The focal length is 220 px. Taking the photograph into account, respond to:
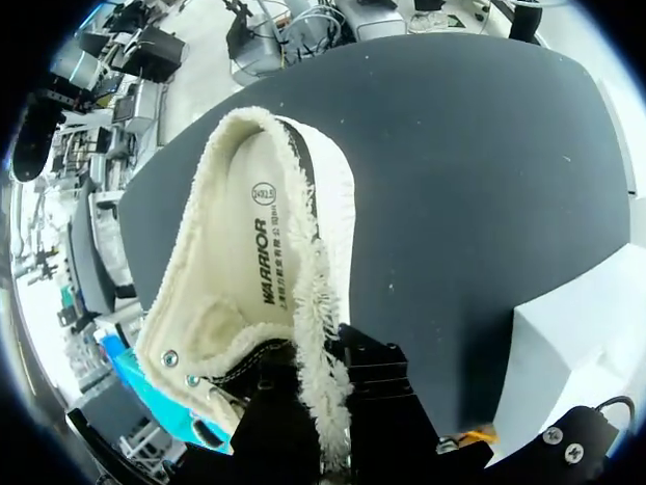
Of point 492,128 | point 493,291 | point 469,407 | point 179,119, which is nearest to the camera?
point 492,128

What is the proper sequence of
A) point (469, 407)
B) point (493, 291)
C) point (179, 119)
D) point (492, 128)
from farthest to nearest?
1. point (179, 119)
2. point (469, 407)
3. point (493, 291)
4. point (492, 128)

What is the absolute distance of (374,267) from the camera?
0.786 feet

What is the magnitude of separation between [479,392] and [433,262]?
0.824 feet

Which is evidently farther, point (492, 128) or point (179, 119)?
point (179, 119)

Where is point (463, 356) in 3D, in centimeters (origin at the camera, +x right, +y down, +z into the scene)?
(19.0, 15.5, 22.3)

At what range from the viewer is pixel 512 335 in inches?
7.74

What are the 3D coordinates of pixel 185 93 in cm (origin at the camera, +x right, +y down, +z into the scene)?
(-106.5, -113.8, 113.8)

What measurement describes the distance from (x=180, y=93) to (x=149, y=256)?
1.62m

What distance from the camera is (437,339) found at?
0.23 m

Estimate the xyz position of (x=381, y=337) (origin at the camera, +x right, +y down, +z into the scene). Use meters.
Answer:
(0.073, 0.119, 0.252)

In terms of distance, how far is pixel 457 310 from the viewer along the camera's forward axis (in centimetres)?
21.9

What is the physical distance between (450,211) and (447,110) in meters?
0.12

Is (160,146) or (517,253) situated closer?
(517,253)

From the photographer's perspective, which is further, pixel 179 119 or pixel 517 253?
pixel 179 119

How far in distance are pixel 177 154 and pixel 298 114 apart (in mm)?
236

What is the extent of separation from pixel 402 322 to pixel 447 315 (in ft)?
0.19

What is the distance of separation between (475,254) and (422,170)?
0.364ft

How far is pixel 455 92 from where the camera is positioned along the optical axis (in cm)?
17.5

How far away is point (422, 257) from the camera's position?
0.728 ft

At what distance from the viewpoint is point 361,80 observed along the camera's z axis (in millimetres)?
203

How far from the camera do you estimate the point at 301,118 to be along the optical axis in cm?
23.2

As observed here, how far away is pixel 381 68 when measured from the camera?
193 millimetres
